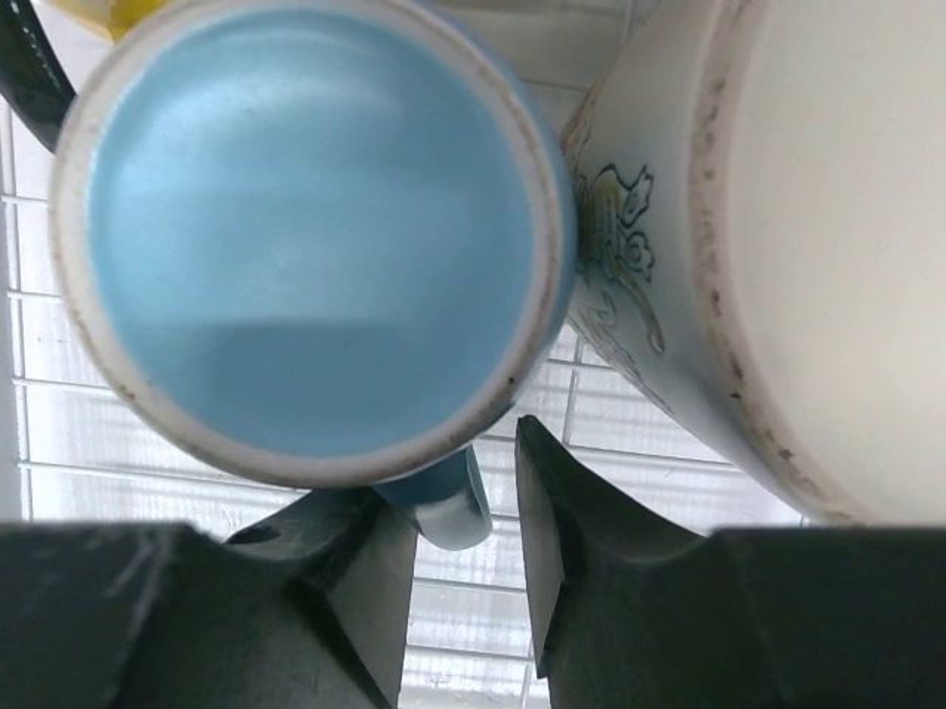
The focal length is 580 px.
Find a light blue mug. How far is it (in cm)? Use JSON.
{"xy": [311, 237], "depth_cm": 7.4}
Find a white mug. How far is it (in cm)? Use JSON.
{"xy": [769, 251], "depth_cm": 5.7}
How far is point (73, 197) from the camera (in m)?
0.071
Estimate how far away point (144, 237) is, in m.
0.073
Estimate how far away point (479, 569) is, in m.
0.236
